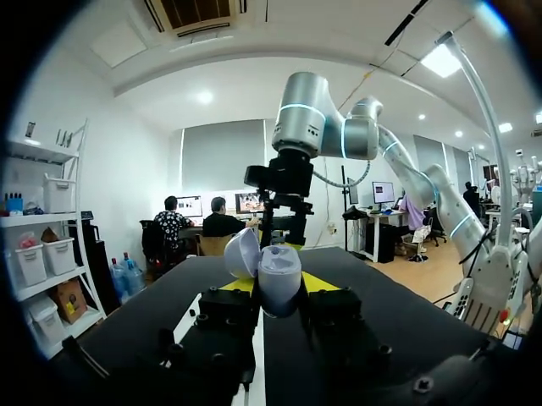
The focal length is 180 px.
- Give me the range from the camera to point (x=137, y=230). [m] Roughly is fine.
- Approximately 1.9 m
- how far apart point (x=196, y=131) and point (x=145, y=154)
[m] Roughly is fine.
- Approximately 1.1 m
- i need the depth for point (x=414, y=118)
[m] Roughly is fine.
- Approximately 2.4 m
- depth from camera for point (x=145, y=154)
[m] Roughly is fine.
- Approximately 2.1 m
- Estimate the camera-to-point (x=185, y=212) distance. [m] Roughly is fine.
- Approximately 2.6 m
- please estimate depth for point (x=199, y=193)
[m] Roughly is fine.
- Approximately 2.9 m
